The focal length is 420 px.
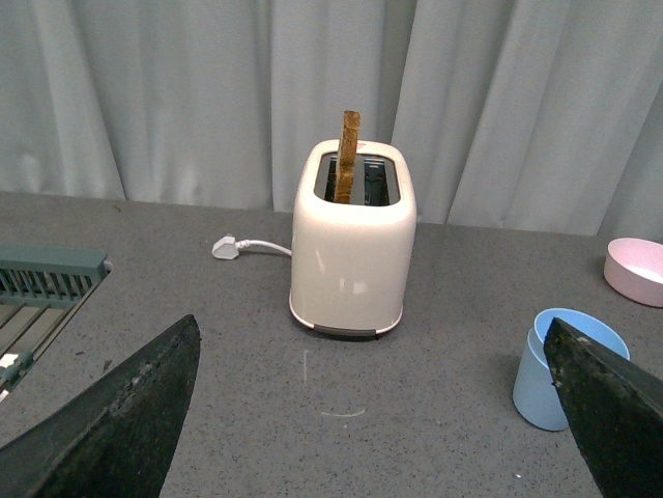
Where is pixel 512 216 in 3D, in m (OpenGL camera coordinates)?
(0.312, 0.067, -0.709)

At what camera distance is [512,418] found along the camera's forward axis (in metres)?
0.405

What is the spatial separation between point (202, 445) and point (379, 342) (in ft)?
0.712

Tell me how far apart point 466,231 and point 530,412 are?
37.2 centimetres

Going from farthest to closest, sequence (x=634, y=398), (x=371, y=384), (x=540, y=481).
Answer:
(x=371, y=384)
(x=540, y=481)
(x=634, y=398)

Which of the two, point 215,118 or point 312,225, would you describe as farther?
point 215,118

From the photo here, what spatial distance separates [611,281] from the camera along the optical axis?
594 mm

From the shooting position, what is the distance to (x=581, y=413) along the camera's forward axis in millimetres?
86

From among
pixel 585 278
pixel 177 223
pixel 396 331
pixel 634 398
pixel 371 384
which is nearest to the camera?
pixel 634 398

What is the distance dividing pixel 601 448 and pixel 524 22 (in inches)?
23.46

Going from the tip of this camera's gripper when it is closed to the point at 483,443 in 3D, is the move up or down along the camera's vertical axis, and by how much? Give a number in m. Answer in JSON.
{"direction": "down", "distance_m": 0.154}

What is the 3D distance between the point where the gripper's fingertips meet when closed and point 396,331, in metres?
0.409

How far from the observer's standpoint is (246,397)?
409mm

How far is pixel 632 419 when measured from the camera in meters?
0.074

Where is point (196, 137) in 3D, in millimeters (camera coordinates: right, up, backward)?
(-220, 192, -673)

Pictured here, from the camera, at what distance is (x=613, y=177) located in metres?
0.655

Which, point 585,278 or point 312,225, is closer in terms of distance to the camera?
point 312,225

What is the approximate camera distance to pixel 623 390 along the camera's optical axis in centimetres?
7.5

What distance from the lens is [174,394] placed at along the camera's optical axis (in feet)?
0.283

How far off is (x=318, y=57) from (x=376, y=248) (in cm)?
32.9

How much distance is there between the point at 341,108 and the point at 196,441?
0.482 metres

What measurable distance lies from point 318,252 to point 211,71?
36.9cm

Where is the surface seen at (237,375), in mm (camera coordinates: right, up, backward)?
(-97, -125, -431)

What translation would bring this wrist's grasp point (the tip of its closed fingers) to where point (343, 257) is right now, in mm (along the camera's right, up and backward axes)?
(4, 19, -316)

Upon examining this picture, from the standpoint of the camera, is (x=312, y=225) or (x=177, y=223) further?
(x=177, y=223)

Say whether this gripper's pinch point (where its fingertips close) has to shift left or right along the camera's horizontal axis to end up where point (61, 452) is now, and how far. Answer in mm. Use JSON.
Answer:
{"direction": "left", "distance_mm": 48}

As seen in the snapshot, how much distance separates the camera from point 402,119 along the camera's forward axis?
61.3 centimetres
